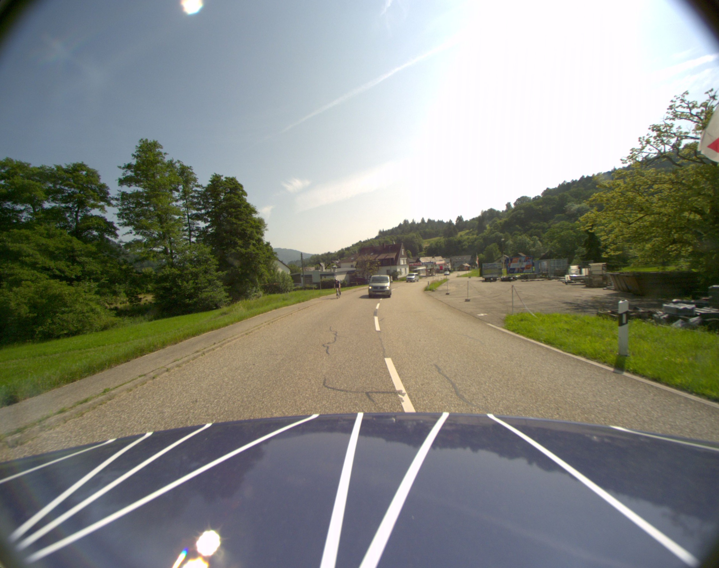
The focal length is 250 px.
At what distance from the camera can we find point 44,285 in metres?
19.0

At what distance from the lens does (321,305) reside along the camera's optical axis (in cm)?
1669

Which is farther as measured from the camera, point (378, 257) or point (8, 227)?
point (378, 257)

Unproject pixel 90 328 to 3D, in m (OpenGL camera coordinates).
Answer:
(-22.74, -3.49, -21.24)

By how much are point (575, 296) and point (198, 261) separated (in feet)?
135

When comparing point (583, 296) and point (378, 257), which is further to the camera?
point (378, 257)

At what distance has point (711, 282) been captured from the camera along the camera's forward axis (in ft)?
43.7

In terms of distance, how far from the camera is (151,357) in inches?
230

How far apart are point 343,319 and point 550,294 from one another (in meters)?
17.1

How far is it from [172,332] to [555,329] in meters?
21.0

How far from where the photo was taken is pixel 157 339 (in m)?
15.8

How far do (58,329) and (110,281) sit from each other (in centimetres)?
1050

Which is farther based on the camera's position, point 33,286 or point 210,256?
point 210,256

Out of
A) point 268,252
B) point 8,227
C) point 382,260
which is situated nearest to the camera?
point 8,227

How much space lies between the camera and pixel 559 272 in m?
38.1

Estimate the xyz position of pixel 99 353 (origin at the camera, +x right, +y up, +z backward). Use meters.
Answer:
(-14.29, -3.64, -13.82)

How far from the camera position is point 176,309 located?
31.4 m

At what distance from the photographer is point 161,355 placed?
6.17 meters

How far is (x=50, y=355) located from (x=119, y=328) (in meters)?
10.3

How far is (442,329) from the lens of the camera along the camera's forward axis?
8732mm

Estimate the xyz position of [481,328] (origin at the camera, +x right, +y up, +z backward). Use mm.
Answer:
(4169, -1453, -8741)

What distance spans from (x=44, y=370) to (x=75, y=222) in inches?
874

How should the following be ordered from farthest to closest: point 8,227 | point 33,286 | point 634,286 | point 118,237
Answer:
point 118,237
point 8,227
point 33,286
point 634,286
